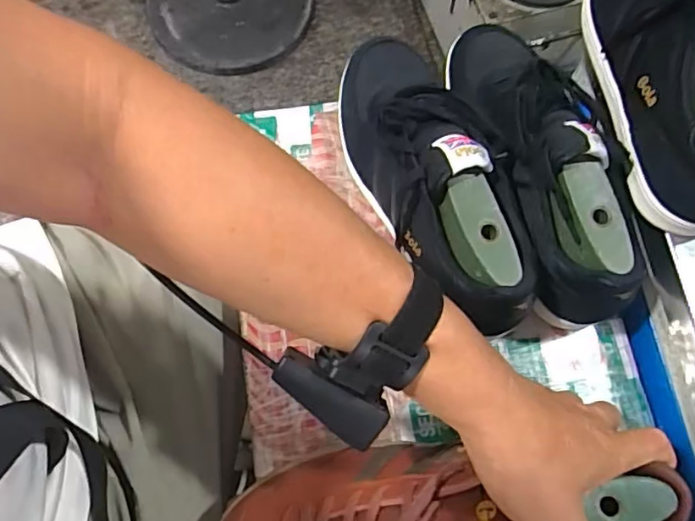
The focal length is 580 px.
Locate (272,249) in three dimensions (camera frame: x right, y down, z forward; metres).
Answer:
(-0.034, -0.005, 0.264)

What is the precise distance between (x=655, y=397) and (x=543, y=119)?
243 mm

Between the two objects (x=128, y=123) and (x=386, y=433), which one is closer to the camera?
(x=128, y=123)

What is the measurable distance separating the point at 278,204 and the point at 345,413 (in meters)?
0.130

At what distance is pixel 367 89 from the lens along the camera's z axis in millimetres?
514

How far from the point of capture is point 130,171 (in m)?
0.245

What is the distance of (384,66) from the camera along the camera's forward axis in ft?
1.676

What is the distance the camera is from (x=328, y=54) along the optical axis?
4.503ft

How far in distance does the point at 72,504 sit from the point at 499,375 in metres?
0.302

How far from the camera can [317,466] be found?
418 mm

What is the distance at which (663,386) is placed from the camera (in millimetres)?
469

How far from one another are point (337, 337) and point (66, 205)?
0.464 ft

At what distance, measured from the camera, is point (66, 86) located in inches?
8.80

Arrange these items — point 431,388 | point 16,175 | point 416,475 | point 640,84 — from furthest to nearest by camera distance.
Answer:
point 640,84 > point 416,475 > point 431,388 > point 16,175

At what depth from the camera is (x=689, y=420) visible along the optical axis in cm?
42.6

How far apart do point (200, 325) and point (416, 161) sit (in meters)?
0.224

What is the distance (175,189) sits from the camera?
9.78 inches

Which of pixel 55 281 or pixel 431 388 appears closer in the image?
pixel 431 388

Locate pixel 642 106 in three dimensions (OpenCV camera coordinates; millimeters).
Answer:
(210, -110, 414)

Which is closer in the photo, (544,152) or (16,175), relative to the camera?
(16,175)

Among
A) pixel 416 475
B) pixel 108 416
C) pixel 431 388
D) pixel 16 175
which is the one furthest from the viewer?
pixel 108 416

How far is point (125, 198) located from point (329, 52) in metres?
1.216

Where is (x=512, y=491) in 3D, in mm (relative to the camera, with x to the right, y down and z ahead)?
(88, 124, 309)
